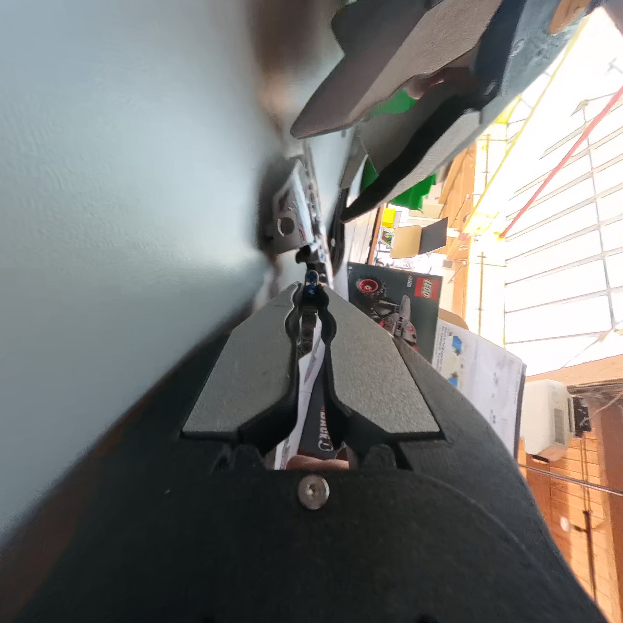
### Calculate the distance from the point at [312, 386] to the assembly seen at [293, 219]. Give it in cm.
26.2cm

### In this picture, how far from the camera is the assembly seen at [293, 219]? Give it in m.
0.119m

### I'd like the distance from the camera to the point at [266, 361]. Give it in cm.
8.5cm

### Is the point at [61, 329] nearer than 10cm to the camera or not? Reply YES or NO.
YES

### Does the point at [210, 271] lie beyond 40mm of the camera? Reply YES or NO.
YES

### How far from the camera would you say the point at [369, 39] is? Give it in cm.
10.6cm

